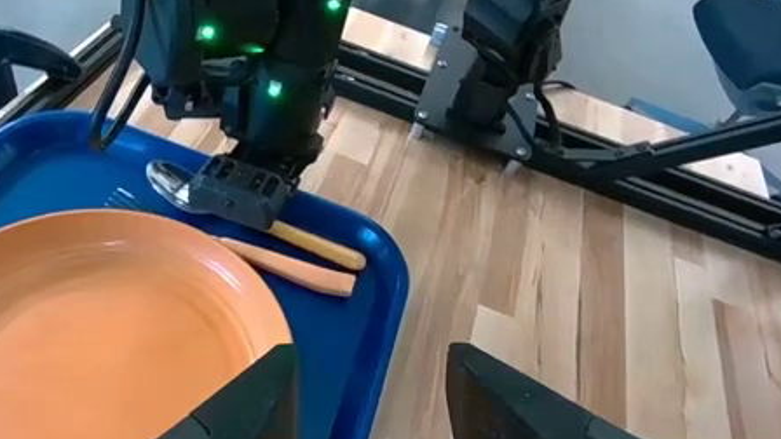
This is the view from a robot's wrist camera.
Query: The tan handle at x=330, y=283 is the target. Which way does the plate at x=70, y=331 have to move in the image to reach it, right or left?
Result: right
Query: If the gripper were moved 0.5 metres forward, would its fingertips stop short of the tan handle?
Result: no
